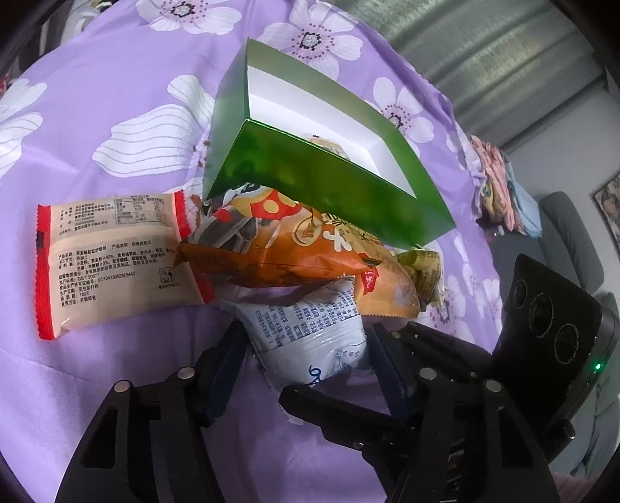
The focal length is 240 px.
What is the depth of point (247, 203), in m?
0.095
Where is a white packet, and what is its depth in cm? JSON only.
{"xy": [310, 332], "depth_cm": 9.6}
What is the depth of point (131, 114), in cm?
11.9
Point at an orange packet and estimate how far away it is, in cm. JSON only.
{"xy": [271, 248], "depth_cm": 9.9}
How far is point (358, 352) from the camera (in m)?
0.102
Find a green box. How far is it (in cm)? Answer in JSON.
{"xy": [310, 181], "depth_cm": 13.8}
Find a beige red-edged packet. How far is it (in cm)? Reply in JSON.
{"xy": [112, 254], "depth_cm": 8.1}
